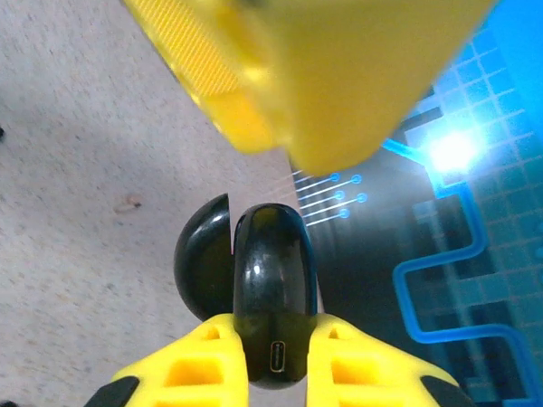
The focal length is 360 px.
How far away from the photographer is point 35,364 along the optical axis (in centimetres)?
26.2

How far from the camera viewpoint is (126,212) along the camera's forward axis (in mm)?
371

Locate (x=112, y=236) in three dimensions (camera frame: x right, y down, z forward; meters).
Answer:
(-0.157, 0.033, 0.349)

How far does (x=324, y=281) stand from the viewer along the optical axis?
66.8cm

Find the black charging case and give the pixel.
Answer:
(273, 284)

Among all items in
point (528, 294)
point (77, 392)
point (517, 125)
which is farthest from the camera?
point (517, 125)

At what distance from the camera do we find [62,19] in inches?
14.98

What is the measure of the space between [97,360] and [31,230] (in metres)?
0.123

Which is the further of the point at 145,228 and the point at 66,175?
the point at 145,228

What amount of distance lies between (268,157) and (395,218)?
25.5 centimetres

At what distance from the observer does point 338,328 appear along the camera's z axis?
8.2 cm

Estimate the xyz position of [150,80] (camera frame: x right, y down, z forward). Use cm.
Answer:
(-15.9, -16.3, 46.6)

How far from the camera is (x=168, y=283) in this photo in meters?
0.388

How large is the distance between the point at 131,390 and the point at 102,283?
11.84 inches

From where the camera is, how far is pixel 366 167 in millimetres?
656

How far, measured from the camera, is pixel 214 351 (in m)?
0.072

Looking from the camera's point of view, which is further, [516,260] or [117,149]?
[516,260]

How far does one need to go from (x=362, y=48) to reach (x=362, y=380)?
0.204 ft
